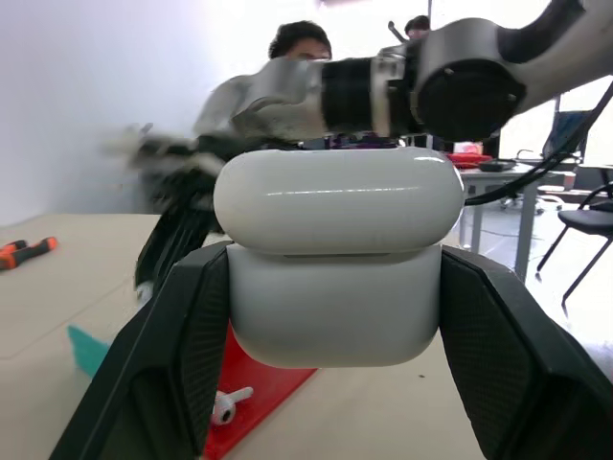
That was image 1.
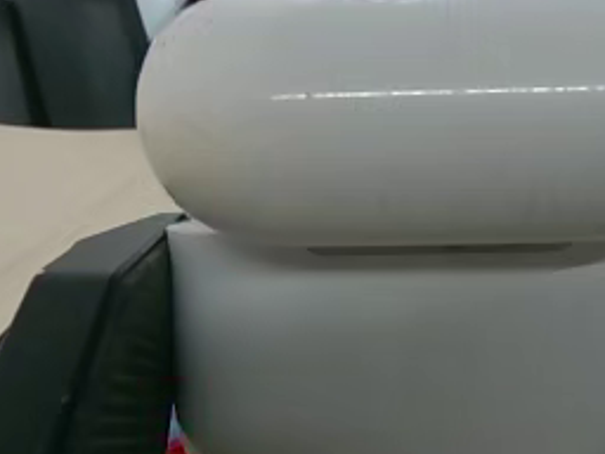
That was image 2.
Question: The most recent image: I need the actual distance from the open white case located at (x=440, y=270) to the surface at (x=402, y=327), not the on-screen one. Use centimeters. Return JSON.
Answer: {"estimate_cm": 0.6}

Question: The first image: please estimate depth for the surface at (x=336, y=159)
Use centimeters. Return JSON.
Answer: {"estimate_cm": 8.3}

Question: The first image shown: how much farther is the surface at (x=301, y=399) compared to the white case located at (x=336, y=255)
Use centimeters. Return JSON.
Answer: {"estimate_cm": 15.8}

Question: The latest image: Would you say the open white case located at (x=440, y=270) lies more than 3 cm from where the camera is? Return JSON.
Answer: {"estimate": true}

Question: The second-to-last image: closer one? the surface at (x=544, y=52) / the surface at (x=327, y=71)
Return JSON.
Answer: {"estimate": "surface at (x=544, y=52)"}

